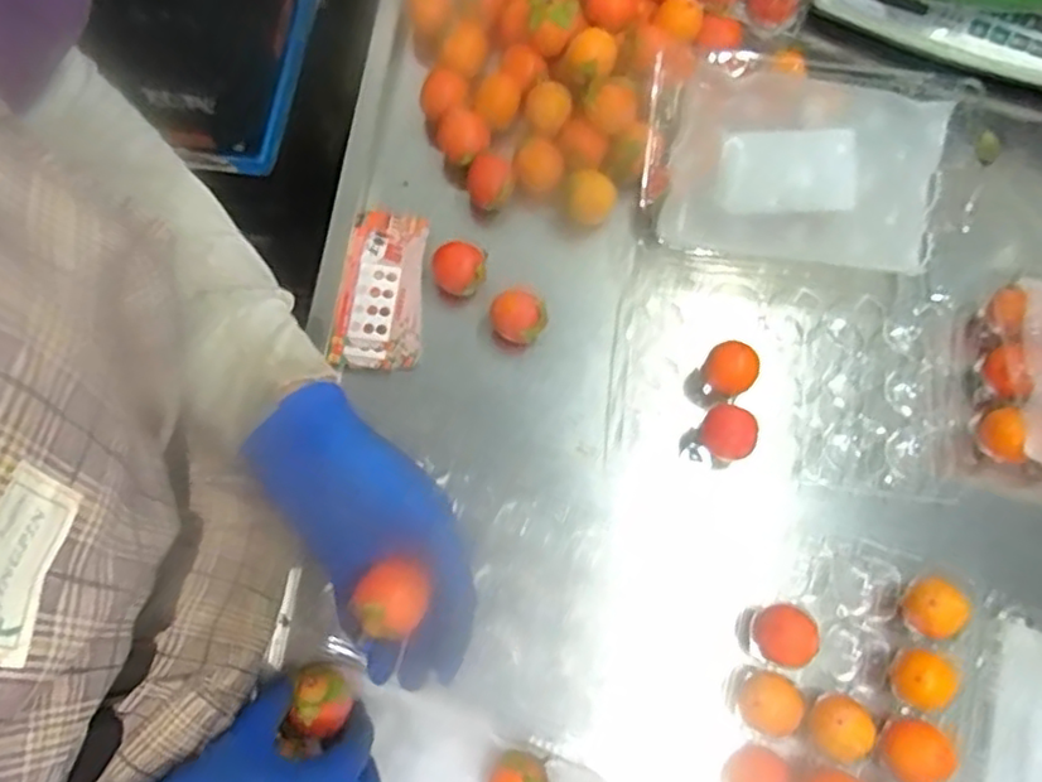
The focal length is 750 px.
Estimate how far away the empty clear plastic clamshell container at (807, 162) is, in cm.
55.5
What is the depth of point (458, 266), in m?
0.55
